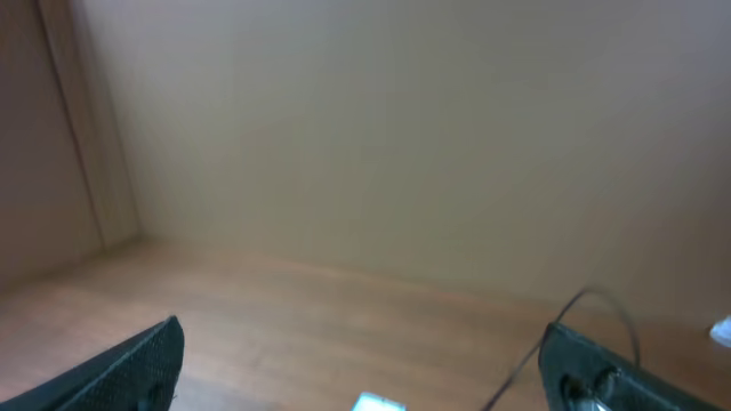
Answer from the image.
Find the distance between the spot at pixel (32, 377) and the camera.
Close to 57.9 centimetres.
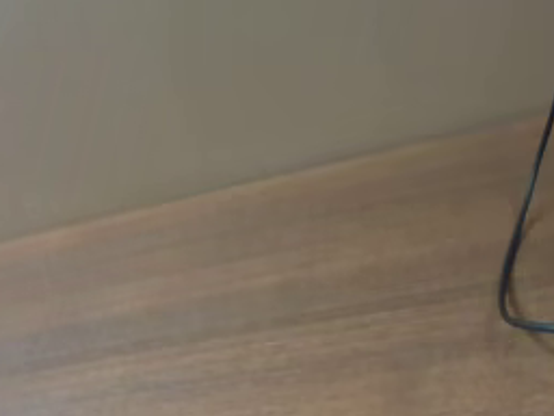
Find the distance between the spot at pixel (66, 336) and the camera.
Close to 52.6 centimetres.
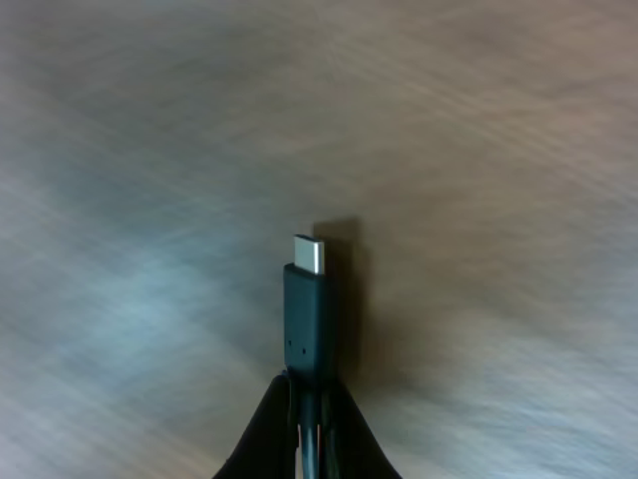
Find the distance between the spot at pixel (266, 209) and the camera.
Close to 9.1 centimetres.
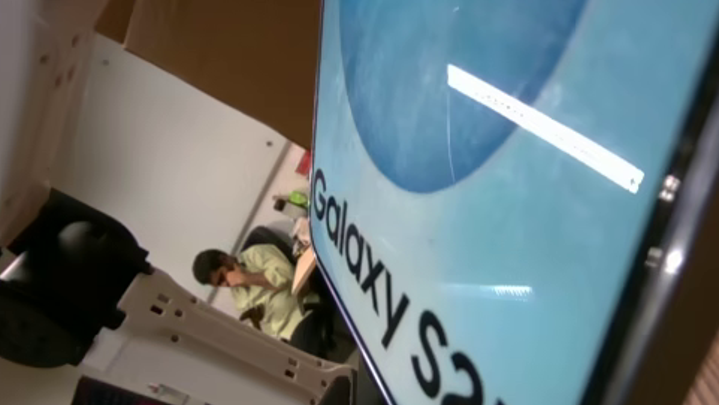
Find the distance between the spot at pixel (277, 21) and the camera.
Close to 76.7 centimetres.
